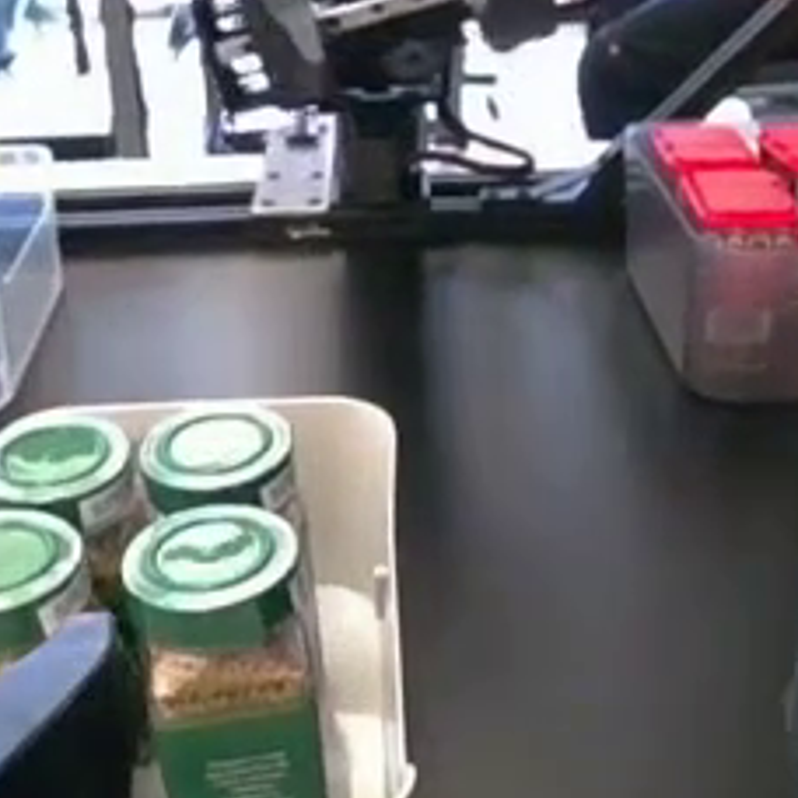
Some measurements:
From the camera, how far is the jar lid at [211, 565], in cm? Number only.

27.7

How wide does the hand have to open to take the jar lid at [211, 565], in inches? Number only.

1.6

